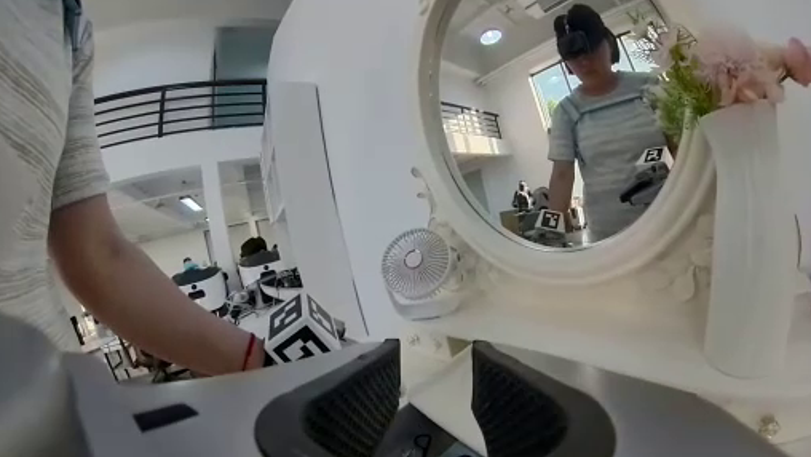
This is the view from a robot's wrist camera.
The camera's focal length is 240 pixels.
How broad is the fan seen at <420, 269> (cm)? 16.3 centimetres
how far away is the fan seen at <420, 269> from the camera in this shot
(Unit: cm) 46.2 centimetres
